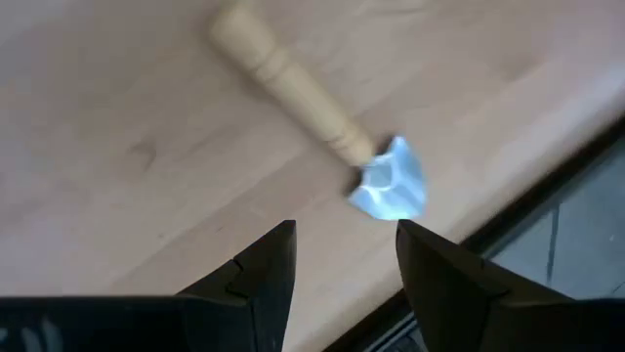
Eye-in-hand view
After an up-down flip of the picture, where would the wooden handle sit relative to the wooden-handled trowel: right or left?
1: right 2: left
2
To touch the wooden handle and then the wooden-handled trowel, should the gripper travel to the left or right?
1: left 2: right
2
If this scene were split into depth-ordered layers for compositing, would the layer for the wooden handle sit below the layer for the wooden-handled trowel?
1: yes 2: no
2
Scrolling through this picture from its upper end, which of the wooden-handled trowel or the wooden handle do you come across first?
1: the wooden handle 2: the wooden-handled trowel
1
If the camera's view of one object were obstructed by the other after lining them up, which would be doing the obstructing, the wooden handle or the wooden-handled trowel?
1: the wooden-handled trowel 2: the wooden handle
2
